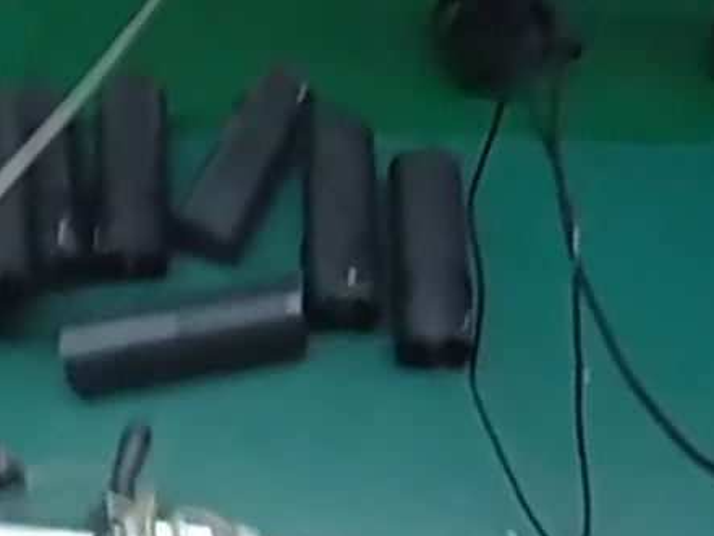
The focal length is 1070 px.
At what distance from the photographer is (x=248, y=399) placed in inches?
29.21

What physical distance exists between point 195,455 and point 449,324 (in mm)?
193

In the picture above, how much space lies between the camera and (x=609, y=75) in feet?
2.964

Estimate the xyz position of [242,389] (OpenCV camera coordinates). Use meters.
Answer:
(-0.080, 0.084, 0.743)

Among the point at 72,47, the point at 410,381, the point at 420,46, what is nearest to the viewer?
the point at 410,381

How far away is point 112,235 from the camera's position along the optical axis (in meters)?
0.754

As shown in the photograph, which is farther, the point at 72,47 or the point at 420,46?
the point at 72,47

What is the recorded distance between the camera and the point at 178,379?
73.4cm

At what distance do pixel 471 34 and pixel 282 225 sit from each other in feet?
0.816

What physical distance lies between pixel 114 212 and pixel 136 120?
0.294 ft

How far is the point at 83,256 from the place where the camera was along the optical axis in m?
0.745

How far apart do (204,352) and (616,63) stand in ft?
1.402

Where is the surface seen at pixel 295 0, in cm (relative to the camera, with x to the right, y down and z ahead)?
(-5.6, -24.2, 97.0)

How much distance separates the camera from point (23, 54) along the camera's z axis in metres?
1.489

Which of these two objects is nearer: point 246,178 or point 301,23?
point 246,178

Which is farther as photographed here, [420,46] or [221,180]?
[420,46]

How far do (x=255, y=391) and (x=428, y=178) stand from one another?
20.0cm

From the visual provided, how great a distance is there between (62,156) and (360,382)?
264 mm

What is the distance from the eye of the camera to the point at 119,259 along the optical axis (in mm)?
752

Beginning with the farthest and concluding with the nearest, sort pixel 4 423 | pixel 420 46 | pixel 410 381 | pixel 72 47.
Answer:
pixel 72 47 → pixel 420 46 → pixel 410 381 → pixel 4 423

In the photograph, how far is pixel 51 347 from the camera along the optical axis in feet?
2.381

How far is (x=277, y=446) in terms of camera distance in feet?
2.410

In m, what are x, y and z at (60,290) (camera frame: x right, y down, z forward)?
(-0.203, 0.016, 0.732)
